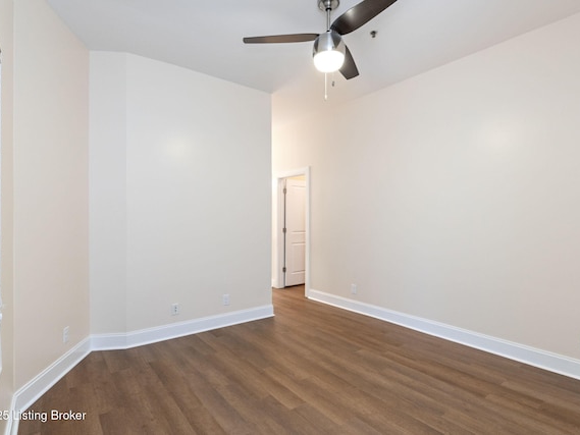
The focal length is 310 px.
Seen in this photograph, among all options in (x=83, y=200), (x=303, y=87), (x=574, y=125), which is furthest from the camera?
(x=303, y=87)

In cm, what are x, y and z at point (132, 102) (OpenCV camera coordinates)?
(-160, -117, 316)

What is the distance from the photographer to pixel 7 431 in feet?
5.83

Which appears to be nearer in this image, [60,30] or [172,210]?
[60,30]

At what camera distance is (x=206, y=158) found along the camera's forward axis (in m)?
3.63

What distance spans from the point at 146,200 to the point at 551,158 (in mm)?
3835

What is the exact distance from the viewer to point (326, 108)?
4.66 meters

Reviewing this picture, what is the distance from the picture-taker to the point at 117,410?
2.14 metres

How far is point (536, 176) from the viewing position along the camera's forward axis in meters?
2.69

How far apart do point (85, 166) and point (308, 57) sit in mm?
2444

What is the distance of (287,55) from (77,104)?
2.03m

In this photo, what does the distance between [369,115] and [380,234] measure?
1.61m

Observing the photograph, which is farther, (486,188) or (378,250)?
(378,250)

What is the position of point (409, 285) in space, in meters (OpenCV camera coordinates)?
(1.44, 0.82, 3.67)

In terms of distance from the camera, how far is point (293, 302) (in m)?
4.80

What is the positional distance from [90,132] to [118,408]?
2440 millimetres

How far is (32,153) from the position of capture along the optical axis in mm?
2309

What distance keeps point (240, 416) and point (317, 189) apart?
344cm

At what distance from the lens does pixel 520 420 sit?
77.5 inches

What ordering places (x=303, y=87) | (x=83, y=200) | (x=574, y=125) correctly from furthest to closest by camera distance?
(x=303, y=87) > (x=83, y=200) > (x=574, y=125)

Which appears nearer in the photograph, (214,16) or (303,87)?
(214,16)

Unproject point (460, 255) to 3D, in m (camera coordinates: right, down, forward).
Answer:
(1.81, 0.40, 3.22)

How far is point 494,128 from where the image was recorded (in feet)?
9.67
